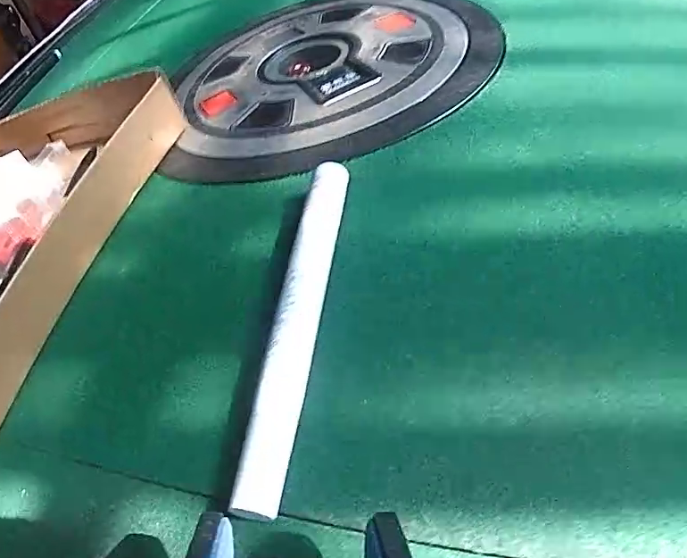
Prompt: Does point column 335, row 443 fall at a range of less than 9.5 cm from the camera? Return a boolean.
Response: False

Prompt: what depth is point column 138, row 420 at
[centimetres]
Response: 18.6 cm

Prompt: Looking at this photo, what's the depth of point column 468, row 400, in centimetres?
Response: 15.8 cm

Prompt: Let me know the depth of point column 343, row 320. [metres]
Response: 0.190 m

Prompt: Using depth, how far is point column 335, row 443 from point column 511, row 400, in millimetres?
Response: 55 mm

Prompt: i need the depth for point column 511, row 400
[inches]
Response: 6.1 in

